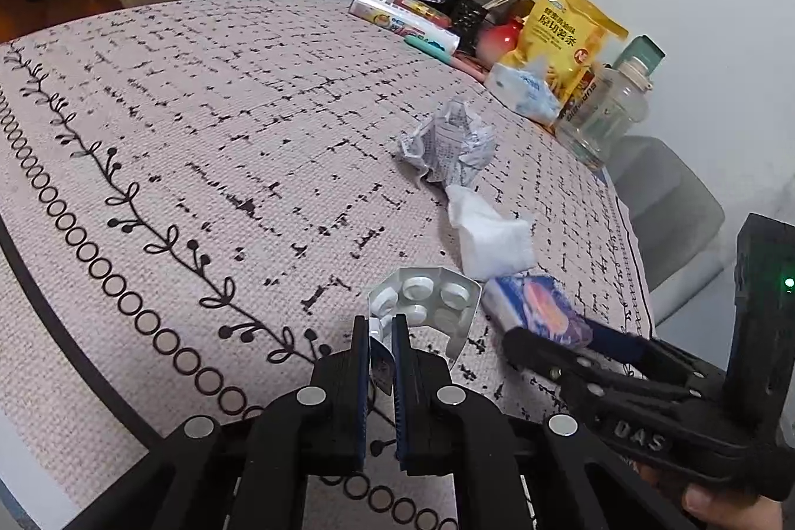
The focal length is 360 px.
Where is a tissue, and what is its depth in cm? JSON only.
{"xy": [488, 234], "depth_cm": 19.9}
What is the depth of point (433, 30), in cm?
56.0
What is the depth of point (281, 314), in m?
0.145
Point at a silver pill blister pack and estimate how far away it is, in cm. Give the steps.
Pixel: (427, 301)
Endpoints: (370, 291), (472, 320)
Size in pixels = √((472 - 370)² + (320 - 291)²) = 106 px
Physical size ≈ 4.2 cm
Depth = focal length × physical size / size in pixels = 360 × 4.2 / 106 = 14.3 cm
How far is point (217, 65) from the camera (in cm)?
25.5
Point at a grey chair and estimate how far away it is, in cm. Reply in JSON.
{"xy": [666, 210], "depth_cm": 72.3}
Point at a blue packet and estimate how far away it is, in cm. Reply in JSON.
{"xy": [536, 300], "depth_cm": 19.4}
